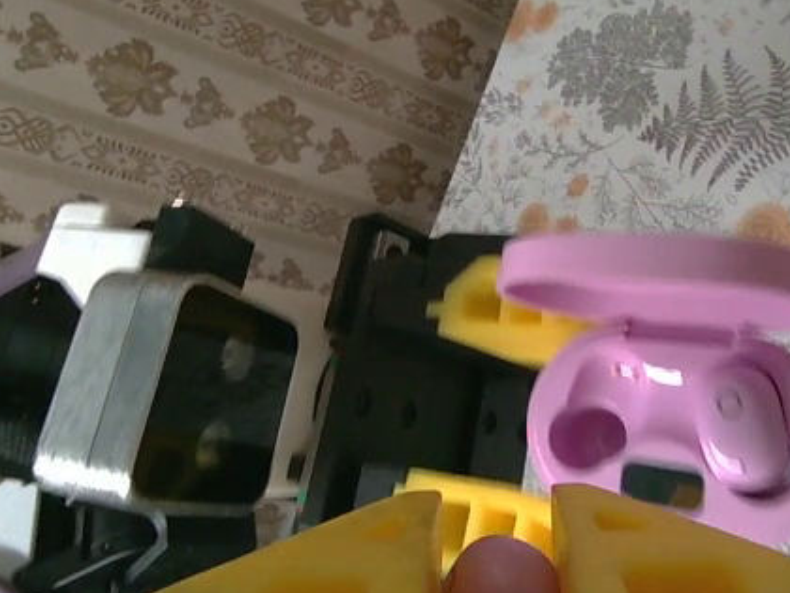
Operator: I'd like the real length of the earbud at (x=747, y=447), please. Reply in plain English.
Robot: around 22 mm
Operator: How long would a straight line from the case lid at (x=600, y=277) to the earbud at (x=747, y=447) be? Reply in plain English.
Robot: Somewhere around 41 mm.
Operator: For the earbud at (x=747, y=447), is its width over 30 mm?
Robot: No.
Operator: i need the depth for the earbud at (x=747, y=447)
Reply in plain English.
Robot: Maybe 125 mm.
Operator: What is the distance between the camera and the case lid at (x=600, y=277)? Reply in plain English.
Robot: Approximately 115 mm.
